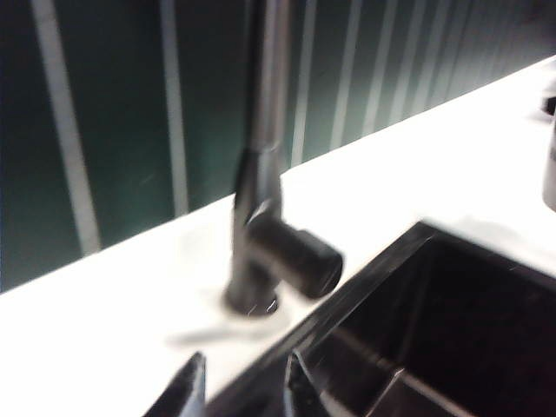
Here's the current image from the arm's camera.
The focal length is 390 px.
From where the picture was taken, the point at <105, 290> is about 29.5cm away.
A string stretched from the point at <71, 283> to the point at <502, 344> would measure 41.9cm.
The distance separating the point at <208, 152> and the point at <316, 254> is roughly 14.5cm.
The picture puts the point at <208, 152> at a depth of 33.8cm.
Seen from the camera, of the point at <71, 283> and the point at <502, 344> the further one is the point at <502, 344>.
In camera coordinates, the point at <394, 306> has a depth of 42.3cm.
